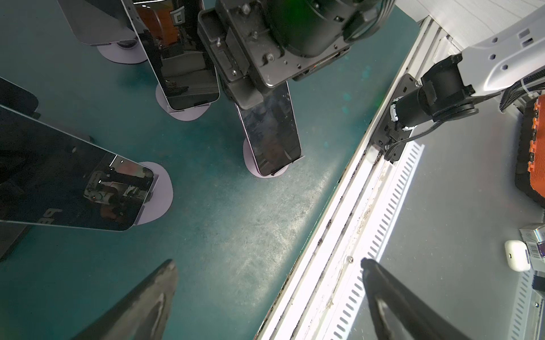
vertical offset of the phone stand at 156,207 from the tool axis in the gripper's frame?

Down: 90 millimetres

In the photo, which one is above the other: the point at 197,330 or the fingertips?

The fingertips

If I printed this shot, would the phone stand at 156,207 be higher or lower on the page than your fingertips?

Higher

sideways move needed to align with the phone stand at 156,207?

Left: 161 millimetres

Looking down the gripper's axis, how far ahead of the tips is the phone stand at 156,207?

Approx. 162 millimetres

